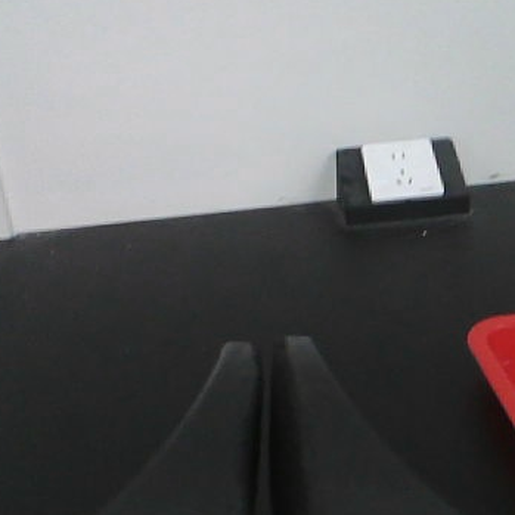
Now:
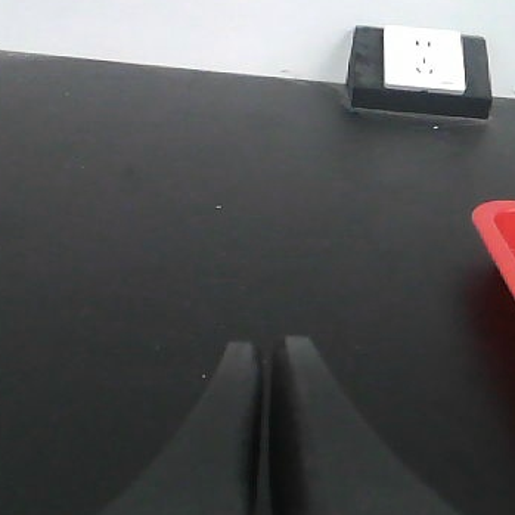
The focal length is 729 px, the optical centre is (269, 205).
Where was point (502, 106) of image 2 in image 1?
[480, 196]
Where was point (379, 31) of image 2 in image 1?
[358, 151]
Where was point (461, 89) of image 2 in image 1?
[439, 192]
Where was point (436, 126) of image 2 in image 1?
[423, 231]
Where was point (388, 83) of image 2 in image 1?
[375, 199]
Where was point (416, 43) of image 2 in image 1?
[393, 157]
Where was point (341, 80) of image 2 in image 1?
[333, 197]
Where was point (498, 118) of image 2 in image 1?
[478, 210]
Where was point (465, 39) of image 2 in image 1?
[435, 143]
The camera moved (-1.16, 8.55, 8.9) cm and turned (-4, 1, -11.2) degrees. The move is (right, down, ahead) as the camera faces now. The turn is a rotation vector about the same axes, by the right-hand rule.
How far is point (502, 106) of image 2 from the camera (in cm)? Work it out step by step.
Match in image 1: (480, 196)
Lens distortion: small
With the camera's turn undone = (480, 196) rotated by (4, -1, 11.2) degrees = (469, 185)
Disparity in y = 185 - 106 = 79 px
Pixels from centre = 185 - 205 = -20 px
Depth = (focal length · move down - pixels from centre · move ahead) / disparity = (729 · 8.55 - (-20) · 8.9) / 79 = (6232.95 - (-178)) / 79 = 6410.95 / 79 = 81.2 cm
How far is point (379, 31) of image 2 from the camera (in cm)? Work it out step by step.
Match in image 1: (358, 151)
Lens distortion: small
With the camera's turn undone = (358, 151) rotated by (4, -1, 11.2) degrees = (360, 117)
Disparity in y = 117 - 31 = 86 px
Pixels from centre = 117 - 205 = -88 px
Depth = (focal length · move down - pixels from centre · move ahead) / disparity = (729 · 8.55 - (-88) · 8.9) / 86 = (6232.95 - (-783.2)) / 86 = 7016.15 / 86 = 81.6 cm
